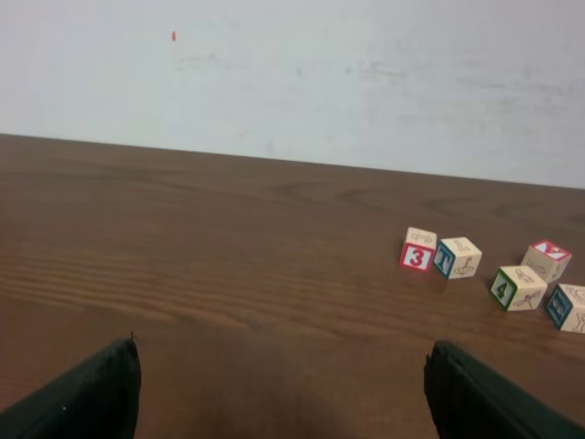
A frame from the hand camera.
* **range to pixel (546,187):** 602mm
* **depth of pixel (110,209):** 462mm
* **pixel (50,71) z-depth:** 569mm
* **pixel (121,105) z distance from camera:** 587mm
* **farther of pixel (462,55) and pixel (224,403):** pixel (462,55)
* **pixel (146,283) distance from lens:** 358mm
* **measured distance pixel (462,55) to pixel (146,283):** 475mm
